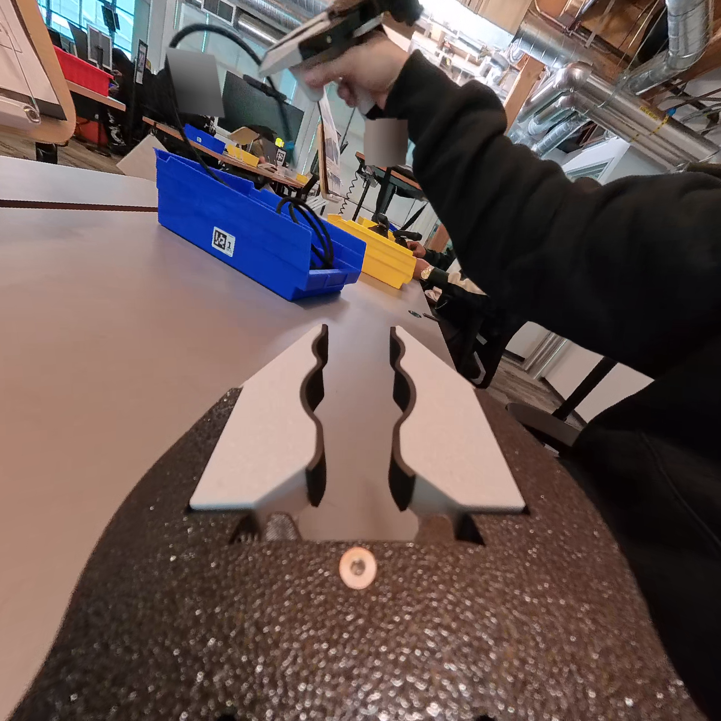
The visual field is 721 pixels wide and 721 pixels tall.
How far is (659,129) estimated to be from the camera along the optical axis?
2699mm

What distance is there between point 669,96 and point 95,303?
15.739 ft

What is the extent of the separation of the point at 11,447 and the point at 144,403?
5.9 cm

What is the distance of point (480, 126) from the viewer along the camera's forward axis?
33.5 centimetres

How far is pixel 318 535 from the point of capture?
0.171 meters

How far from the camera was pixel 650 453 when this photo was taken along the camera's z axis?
0.843 ft

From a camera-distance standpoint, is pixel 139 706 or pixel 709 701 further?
pixel 709 701

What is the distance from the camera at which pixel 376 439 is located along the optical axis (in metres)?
0.264

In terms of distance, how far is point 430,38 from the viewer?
4.209m

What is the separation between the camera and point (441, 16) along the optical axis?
9.375 feet

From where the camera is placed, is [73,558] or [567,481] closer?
[567,481]

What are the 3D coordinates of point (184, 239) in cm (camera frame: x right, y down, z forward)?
(-27.7, -19.1, 47.8)

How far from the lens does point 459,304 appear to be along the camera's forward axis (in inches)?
47.34

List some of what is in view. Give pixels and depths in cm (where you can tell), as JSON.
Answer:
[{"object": "cable", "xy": [206, 25]}, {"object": "grey table", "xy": [97, 331], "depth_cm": 23.1}, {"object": "yellow bin", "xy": [374, 253], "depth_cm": 87.2}, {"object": "blue bin", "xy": [249, 234], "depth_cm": 42.4}]

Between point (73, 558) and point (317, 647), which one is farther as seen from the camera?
point (73, 558)

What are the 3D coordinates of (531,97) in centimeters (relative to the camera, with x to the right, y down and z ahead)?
(192.6, -296.4, 341.3)

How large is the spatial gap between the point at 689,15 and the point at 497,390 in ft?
9.033

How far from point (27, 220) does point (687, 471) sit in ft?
2.144
